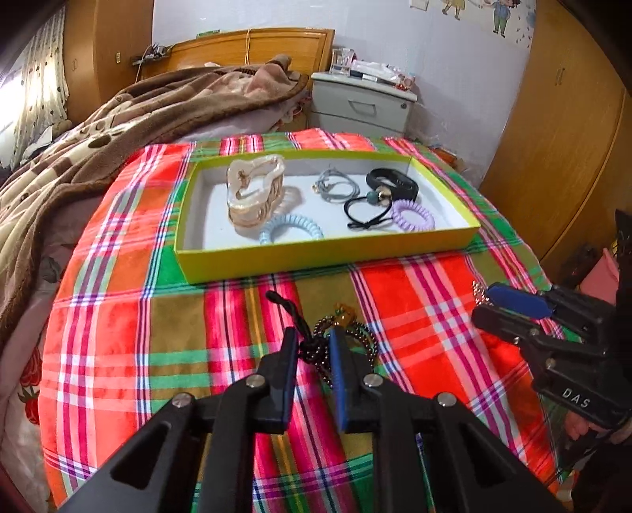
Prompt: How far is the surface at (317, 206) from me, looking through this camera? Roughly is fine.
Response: Roughly 24 centimetres.

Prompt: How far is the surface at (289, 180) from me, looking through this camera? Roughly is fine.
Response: Roughly 27 centimetres.

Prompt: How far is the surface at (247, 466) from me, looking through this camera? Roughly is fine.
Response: Roughly 5 centimetres.

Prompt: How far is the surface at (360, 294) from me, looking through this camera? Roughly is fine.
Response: Roughly 18 centimetres.

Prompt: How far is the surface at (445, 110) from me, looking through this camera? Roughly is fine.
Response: Roughly 98 centimetres.

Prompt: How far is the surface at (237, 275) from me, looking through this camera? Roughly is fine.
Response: Roughly 17 centimetres.

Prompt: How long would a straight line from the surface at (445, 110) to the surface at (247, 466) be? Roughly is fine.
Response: 153 centimetres or so.

